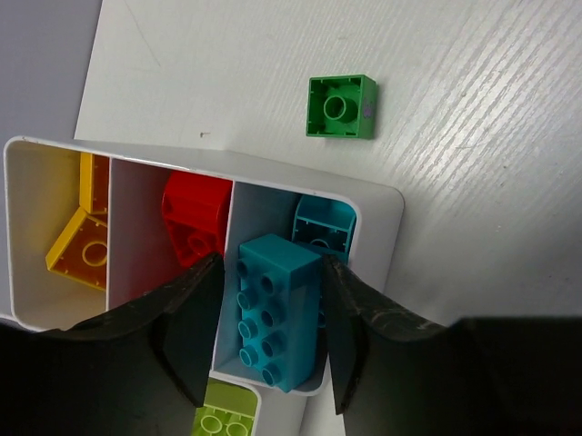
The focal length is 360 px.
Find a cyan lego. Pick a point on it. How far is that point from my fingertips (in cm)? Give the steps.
Where the fingertips would meet: at (271, 261), depth ~ 14.9 cm
Cyan lego: at (277, 299), depth ~ 14.5 cm
Forward = object depth - fingertip depth = 14.5 - 14.9 = -0.4 cm
Right of the fingertips ~ 0.3 cm
Down from the fingertips ~ 1.5 cm
Distance = sqrt(forward**2 + right**2 + down**2) = sqrt((-0.4)**2 + 0.3**2 + 1.5**2) = 1.6 cm
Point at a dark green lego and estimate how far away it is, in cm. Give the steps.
Pixel: (342, 100)
Edges: (309, 103), (376, 107)
Span in pixels = sqrt((376 - 309)**2 + (107 - 103)**2) = 67 px
True span ~ 3.7 cm
Distance from the camera = focal length * true span / span in pixels = 360 * 3.7 / 67 = 19.9 cm
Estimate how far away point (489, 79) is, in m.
0.17
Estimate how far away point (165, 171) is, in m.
0.17
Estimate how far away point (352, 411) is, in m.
0.08
